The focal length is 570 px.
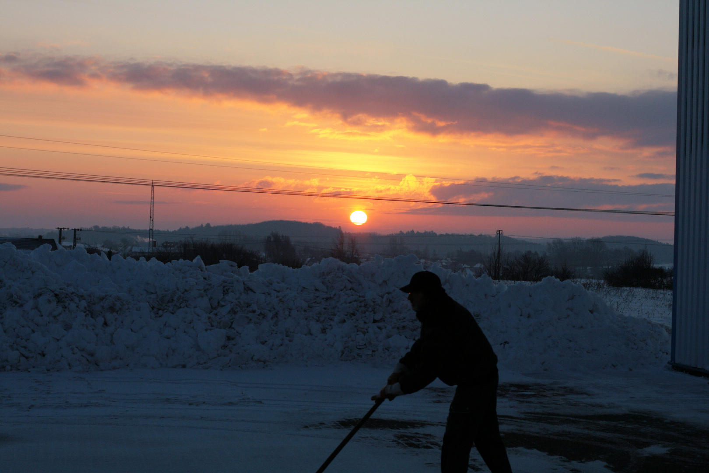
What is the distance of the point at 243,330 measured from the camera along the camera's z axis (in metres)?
12.2

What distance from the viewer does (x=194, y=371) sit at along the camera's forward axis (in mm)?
10633

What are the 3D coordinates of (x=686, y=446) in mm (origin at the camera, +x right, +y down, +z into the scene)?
(3858, 2447, 6656)

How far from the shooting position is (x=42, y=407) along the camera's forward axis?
25.7ft

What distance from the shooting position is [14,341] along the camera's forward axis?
1066cm

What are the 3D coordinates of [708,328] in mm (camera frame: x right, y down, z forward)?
(6645, 1722, 10742)

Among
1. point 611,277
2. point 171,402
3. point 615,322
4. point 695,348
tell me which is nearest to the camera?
point 171,402

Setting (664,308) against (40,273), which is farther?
(664,308)

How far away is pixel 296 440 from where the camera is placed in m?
6.53

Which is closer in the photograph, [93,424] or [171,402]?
[93,424]

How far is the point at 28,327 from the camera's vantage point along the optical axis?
36.3ft

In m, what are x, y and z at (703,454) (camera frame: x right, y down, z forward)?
(3.87, 2.42, 6.35)

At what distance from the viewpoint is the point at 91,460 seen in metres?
5.62

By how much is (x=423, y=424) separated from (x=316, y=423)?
137 cm

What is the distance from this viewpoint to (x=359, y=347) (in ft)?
40.3

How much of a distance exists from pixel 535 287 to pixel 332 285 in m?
5.06

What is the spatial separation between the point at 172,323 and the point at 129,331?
872 millimetres

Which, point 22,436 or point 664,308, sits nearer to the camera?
point 22,436

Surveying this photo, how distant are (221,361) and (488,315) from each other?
6.41 m

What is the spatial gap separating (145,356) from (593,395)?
8105mm

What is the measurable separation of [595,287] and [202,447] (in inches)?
1504

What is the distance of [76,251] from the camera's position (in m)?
14.5

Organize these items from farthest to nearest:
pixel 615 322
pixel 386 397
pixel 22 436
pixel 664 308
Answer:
pixel 664 308 → pixel 615 322 → pixel 22 436 → pixel 386 397
